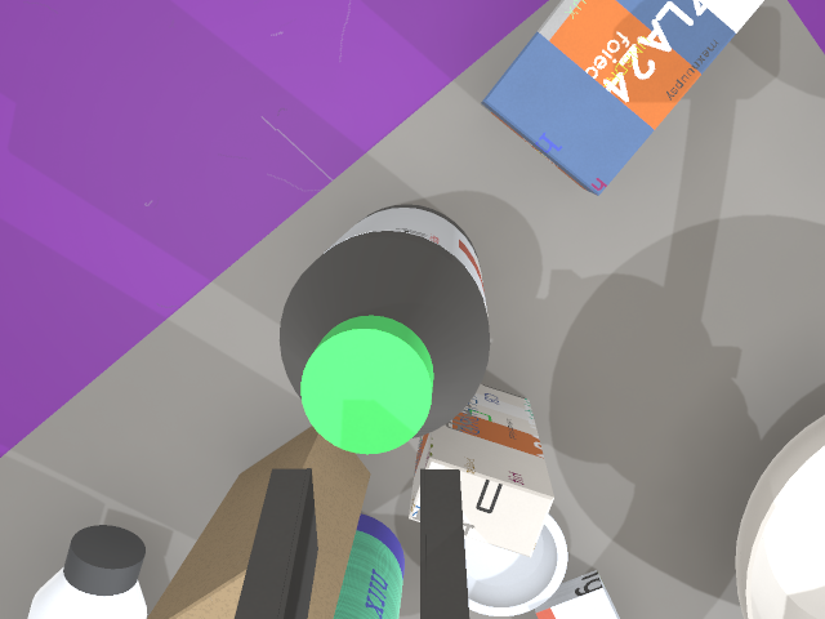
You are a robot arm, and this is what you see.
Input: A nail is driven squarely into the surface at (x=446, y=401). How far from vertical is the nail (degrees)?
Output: 60
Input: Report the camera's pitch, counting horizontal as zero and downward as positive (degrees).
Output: 77
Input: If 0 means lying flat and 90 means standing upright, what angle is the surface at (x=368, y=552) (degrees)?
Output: 90
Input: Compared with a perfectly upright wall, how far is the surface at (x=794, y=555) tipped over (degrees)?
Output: 90
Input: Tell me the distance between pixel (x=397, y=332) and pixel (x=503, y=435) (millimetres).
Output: 111
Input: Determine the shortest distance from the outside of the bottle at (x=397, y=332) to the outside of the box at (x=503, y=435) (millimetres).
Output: 11
